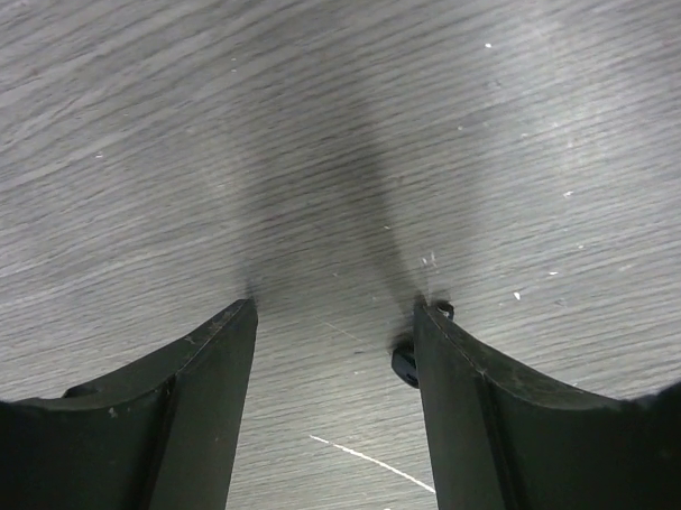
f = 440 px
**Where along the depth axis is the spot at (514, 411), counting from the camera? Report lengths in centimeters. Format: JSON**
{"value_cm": 6.4}

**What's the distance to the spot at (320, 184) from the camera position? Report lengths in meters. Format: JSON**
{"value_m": 0.130}

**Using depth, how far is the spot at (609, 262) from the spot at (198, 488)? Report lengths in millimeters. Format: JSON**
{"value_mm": 133}

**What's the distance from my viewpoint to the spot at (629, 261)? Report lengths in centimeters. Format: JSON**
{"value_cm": 13.8}

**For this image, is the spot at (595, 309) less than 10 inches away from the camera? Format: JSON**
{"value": true}

